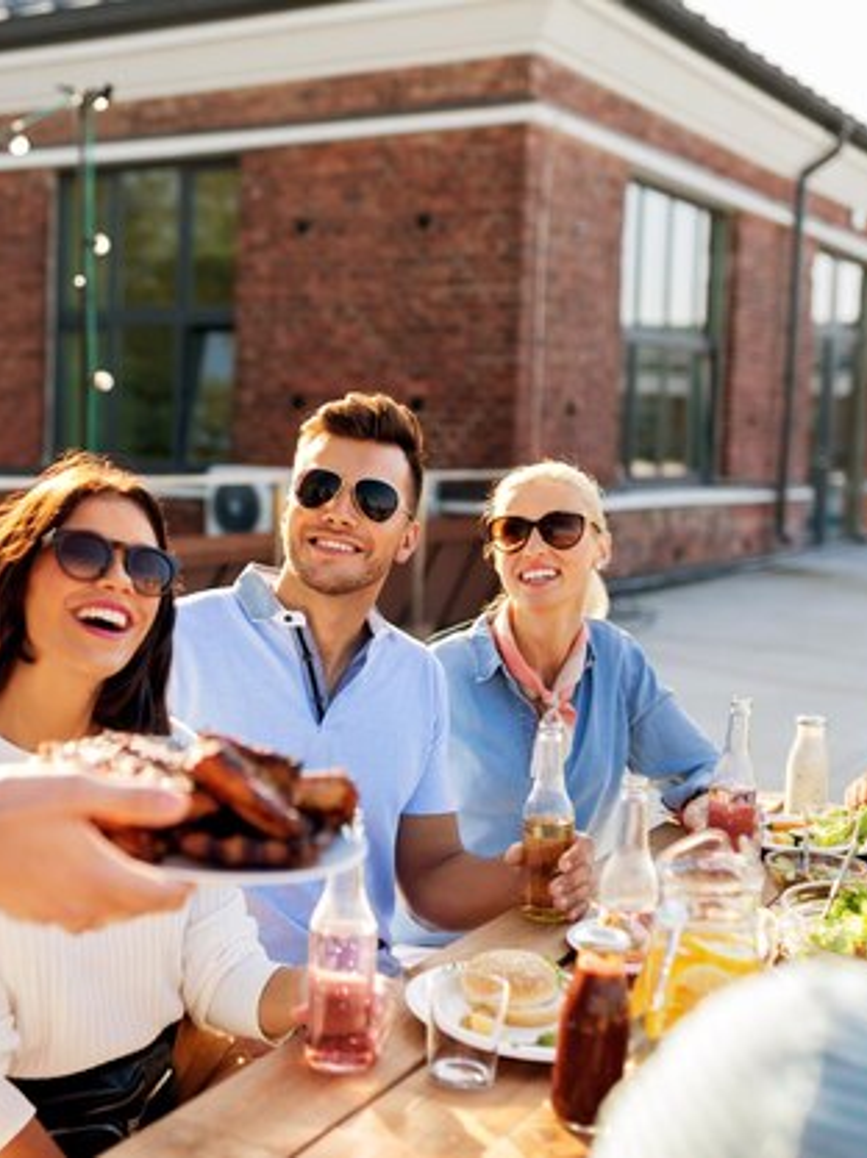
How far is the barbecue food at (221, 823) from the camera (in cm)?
150.0
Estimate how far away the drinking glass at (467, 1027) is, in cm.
192.0
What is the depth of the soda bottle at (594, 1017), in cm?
174.5
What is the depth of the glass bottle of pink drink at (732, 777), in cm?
291.0
